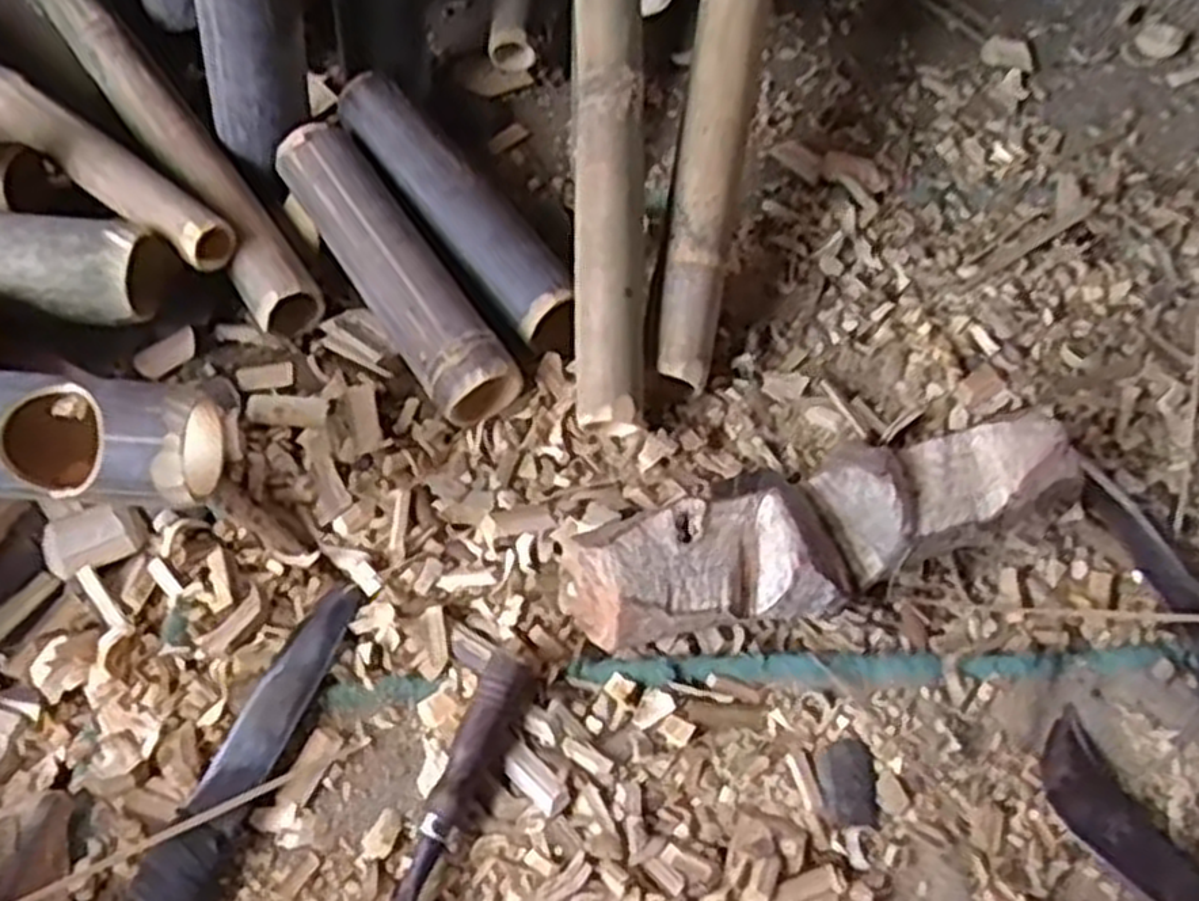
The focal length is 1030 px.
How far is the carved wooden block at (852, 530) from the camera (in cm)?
65.5
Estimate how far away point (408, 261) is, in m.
0.71
